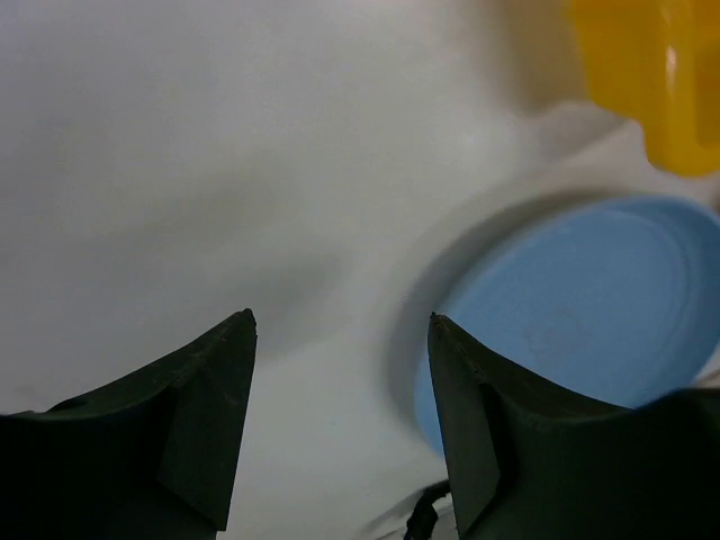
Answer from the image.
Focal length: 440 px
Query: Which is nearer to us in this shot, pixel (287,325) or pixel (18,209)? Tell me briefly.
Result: Pixel (18,209), I think.
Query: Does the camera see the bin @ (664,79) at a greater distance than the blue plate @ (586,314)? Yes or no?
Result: No
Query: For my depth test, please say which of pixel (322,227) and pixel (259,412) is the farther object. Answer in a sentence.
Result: Pixel (259,412) is farther.
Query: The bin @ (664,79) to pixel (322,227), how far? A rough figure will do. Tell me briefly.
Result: Approximately 0.14 metres.
